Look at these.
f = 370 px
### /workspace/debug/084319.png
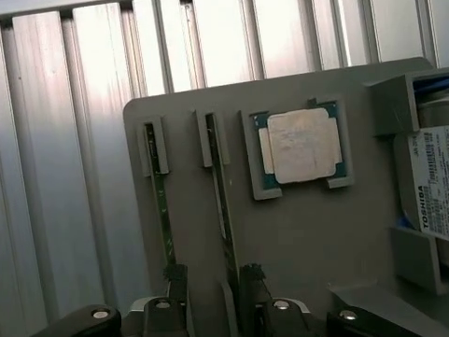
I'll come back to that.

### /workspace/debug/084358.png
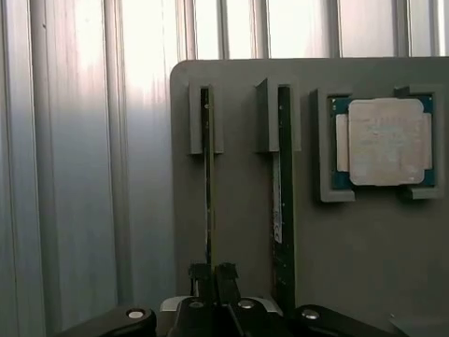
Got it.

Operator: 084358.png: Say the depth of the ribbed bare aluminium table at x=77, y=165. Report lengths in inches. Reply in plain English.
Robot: The distance between the camera and the ribbed bare aluminium table at x=77, y=165 comes out to 7.8in.
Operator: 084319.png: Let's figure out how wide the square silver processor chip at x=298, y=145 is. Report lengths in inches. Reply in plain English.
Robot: In reality, the square silver processor chip at x=298, y=145 is 1.9in wide.
